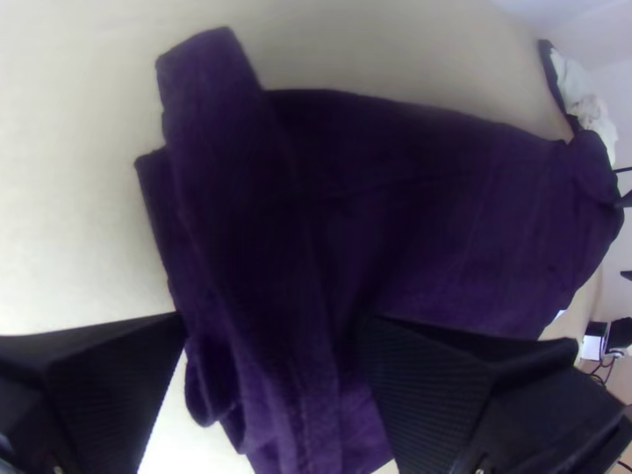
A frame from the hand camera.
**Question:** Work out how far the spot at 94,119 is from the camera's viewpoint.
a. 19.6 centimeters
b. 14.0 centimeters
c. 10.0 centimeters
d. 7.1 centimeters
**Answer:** c

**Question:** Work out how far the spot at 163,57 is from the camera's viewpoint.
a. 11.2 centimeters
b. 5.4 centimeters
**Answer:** a

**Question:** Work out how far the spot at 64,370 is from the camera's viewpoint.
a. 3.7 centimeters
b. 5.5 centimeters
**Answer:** a

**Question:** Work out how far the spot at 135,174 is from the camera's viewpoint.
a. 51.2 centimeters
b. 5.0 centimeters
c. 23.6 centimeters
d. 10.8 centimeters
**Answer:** d

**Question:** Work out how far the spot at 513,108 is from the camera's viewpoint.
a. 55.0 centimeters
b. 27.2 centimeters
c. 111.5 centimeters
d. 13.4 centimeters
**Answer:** b

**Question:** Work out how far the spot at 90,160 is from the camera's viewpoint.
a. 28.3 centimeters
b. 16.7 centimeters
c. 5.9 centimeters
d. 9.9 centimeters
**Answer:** d

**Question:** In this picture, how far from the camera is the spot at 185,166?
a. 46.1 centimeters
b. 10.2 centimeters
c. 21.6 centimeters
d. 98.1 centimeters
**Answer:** b

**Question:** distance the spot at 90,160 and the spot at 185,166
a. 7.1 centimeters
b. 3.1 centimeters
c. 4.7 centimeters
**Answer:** c

